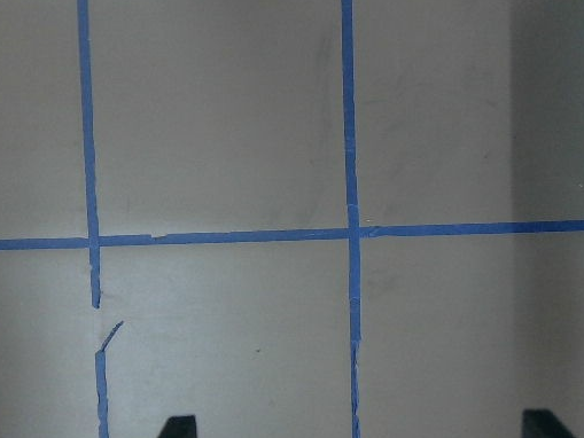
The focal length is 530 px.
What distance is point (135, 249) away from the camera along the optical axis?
51.6 cm

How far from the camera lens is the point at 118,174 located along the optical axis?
0.513 metres

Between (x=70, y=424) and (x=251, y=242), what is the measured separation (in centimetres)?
25.6

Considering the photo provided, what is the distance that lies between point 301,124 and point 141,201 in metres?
0.168

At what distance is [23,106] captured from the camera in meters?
0.516

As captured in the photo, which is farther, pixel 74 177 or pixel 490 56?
pixel 74 177

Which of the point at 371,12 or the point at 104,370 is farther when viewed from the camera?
the point at 104,370

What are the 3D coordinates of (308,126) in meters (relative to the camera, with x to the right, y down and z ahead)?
(0.015, -0.086, 0.498)

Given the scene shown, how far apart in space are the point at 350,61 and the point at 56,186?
302mm

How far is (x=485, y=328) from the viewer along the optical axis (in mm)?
495

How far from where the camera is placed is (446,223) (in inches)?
19.39

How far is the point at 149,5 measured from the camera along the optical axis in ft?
1.649

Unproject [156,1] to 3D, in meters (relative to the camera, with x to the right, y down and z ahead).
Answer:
(-0.125, -0.201, 0.502)

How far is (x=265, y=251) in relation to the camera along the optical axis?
507 millimetres

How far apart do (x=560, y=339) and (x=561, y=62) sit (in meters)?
0.260

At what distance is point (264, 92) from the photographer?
19.64 inches

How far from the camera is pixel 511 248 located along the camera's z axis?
1.605 feet

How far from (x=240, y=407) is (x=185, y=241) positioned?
17.0 centimetres

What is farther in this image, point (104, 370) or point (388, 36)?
point (104, 370)

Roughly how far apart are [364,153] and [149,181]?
205 millimetres

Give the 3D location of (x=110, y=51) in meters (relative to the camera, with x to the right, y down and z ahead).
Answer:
(-0.169, -0.157, 0.508)
